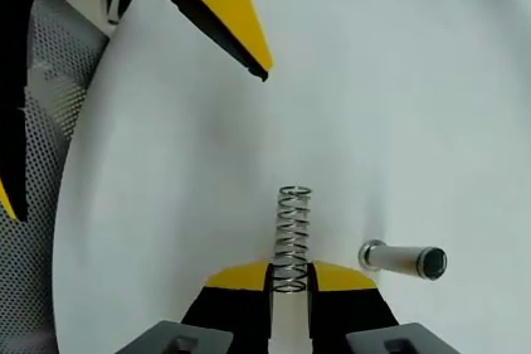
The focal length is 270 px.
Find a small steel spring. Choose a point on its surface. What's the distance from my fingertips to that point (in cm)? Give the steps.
Where the fingertips would meet: pixel (290, 268), depth ≈ 12.5 cm
Small steel spring: pixel (295, 221), depth ≈ 12.0 cm
Ahead = object depth − fingertip depth = 12.0 − 12.5 = -0.5 cm
Right of the fingertips ≈ 0.2 cm
Down from the fingertips ≈ -2.8 cm
Distance = √(ahead² + right² + down²) = √((-0.5)² + 0.2² + (-2.8)²) = 2.9 cm
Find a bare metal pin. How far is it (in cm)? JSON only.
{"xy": [403, 258], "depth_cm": 8.5}
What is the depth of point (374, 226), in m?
0.131
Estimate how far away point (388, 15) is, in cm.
18.3
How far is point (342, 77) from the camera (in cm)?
16.0
